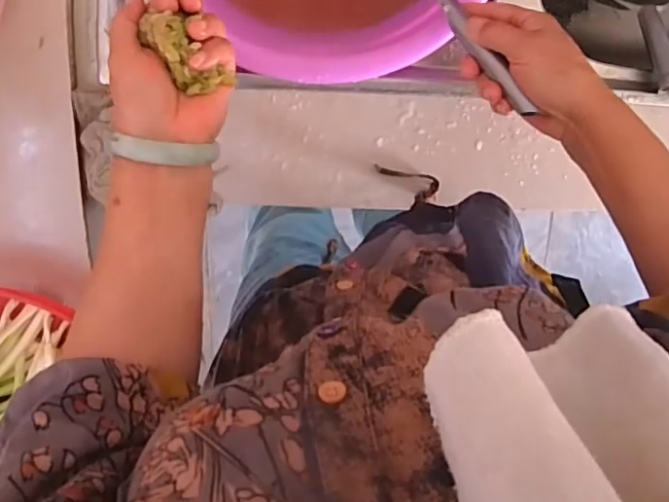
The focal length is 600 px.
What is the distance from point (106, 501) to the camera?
266 mm

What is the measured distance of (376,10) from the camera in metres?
0.604

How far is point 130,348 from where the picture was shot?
0.346m

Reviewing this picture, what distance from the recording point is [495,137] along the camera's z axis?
0.536m

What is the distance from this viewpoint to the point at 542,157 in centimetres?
54.5

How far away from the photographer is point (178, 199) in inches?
14.90

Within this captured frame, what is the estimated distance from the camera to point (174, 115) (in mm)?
376

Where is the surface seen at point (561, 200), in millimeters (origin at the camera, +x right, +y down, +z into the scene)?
(226, -44, 568)

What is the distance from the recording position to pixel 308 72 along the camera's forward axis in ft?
1.619

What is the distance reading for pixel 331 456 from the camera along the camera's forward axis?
0.226m

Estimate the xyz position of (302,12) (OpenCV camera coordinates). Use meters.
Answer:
(-0.032, -0.242, 0.576)

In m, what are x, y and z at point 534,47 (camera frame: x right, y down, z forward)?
(0.141, -0.137, 0.383)
